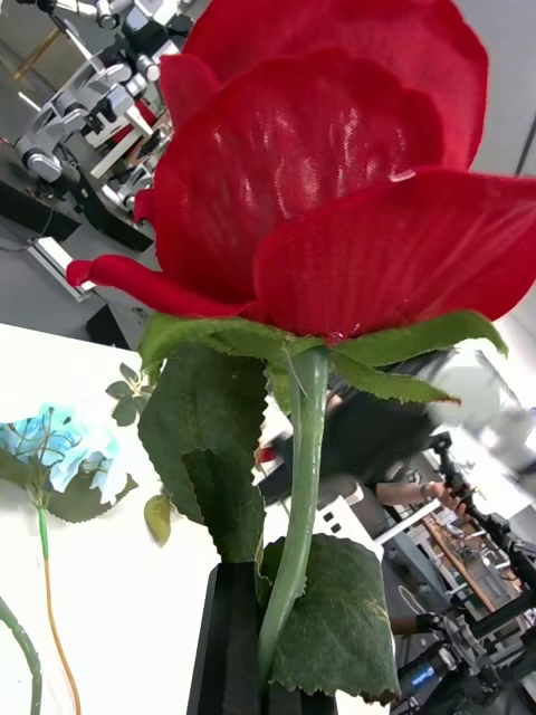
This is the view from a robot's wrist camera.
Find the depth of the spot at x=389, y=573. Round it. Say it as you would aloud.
Three hundred fifty-five centimetres.
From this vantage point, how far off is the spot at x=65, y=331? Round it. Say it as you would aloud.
Two hundred ten centimetres.
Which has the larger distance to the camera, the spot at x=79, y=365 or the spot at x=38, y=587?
The spot at x=79, y=365.
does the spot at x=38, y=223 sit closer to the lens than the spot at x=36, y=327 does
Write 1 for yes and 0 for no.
0
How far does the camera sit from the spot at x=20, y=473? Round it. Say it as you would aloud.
Thirty-nine centimetres.
